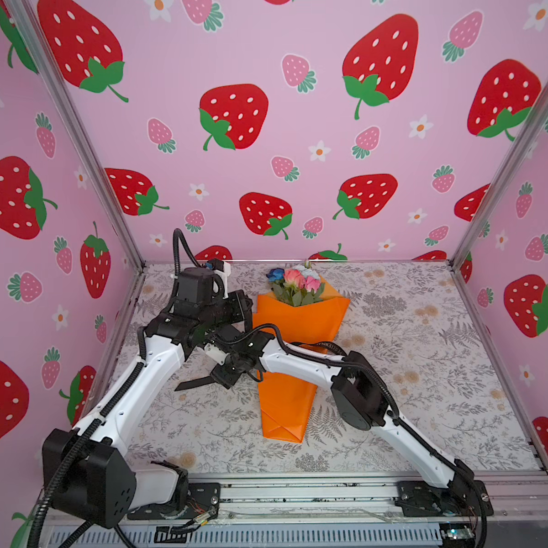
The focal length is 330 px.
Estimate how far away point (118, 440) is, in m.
0.424
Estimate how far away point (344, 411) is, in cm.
62.0
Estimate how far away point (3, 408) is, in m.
0.659
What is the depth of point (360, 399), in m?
0.603
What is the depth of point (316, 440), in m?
0.844
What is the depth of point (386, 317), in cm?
109.1
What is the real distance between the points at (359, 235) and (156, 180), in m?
0.701
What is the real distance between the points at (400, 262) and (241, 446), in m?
0.856
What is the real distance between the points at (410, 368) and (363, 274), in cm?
38.5
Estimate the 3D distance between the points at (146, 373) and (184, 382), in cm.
48.4
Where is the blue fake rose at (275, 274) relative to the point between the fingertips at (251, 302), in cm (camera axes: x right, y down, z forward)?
5.2, -8.6, 33.1
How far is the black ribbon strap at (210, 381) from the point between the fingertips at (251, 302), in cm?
29.6
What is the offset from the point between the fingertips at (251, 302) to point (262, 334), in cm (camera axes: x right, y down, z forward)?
2.9, 7.2, -6.4
